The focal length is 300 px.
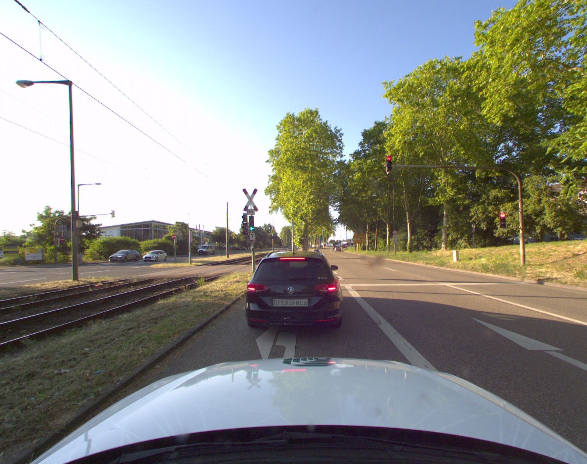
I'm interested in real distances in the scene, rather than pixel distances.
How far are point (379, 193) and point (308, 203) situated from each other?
86.3ft

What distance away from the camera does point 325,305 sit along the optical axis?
191 inches

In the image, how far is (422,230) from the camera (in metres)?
49.8

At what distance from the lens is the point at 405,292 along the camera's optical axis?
9.29m

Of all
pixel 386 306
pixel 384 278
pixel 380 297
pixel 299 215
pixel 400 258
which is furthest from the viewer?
pixel 299 215

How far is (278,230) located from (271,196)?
115 ft

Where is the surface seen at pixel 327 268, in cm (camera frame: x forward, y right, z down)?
(505, 59, 63)

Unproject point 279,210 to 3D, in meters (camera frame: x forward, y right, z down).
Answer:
(65.72, -3.22, -4.75)

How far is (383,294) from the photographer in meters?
9.02

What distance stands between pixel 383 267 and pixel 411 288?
434 inches

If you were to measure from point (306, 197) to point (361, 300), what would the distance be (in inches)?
1074

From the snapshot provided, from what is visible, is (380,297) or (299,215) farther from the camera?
(299,215)

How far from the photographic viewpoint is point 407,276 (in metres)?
14.0

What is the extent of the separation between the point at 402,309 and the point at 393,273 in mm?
9575

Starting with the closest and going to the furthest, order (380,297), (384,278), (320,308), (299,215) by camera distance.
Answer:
1. (320,308)
2. (380,297)
3. (384,278)
4. (299,215)

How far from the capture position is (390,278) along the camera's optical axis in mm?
13402

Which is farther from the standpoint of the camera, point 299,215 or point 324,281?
point 299,215

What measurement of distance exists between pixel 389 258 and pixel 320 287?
101ft

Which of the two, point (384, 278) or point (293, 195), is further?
point (293, 195)

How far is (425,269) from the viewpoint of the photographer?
18645 mm

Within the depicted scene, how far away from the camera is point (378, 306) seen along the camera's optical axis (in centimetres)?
727

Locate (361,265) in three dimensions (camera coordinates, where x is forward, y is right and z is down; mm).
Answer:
(22982, 5333, 2608)

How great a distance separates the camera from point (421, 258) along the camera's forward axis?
26.6m
